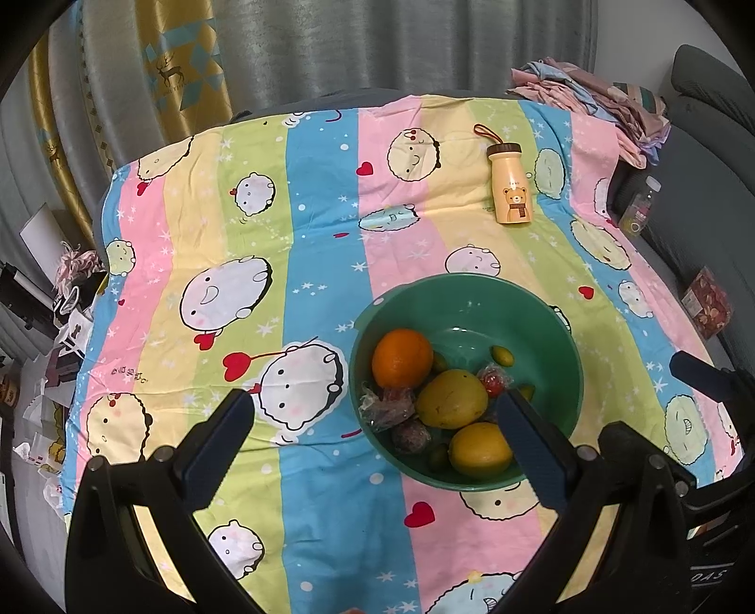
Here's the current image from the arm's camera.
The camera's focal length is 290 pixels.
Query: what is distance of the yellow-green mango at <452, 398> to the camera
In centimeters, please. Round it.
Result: Approximately 23 cm.
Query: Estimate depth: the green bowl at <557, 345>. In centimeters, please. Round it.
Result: The green bowl at <557, 345> sits about 24 cm away.
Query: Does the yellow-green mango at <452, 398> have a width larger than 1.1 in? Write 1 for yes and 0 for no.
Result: 1
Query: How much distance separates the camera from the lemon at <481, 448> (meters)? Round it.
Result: It's roughly 0.21 m from the lens.
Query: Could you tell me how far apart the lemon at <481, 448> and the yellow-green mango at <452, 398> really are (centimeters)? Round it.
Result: 5 cm or so.
